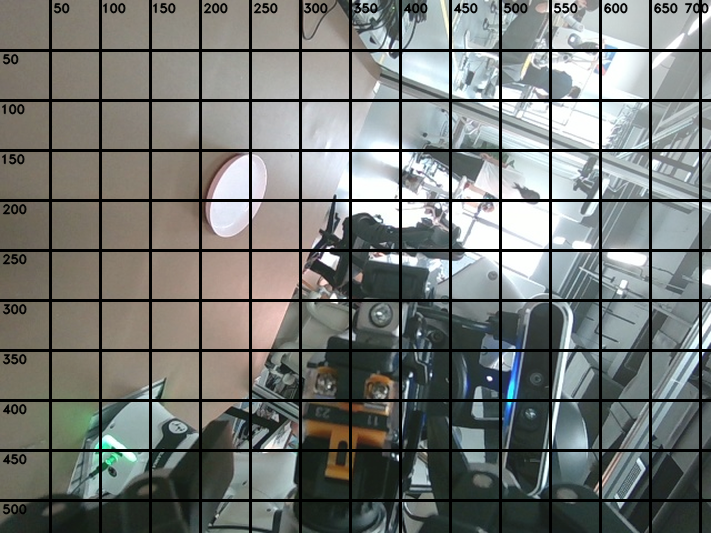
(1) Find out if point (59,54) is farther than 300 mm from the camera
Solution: yes
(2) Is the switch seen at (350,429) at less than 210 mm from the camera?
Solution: yes
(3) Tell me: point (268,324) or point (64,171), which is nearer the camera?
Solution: point (64,171)
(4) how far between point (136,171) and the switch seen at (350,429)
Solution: 646 mm
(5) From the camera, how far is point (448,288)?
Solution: 221 mm
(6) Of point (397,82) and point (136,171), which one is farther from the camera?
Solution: point (397,82)
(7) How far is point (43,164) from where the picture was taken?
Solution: 517 mm
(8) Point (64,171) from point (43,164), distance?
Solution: 30 mm
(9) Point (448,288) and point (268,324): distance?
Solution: 1305 mm
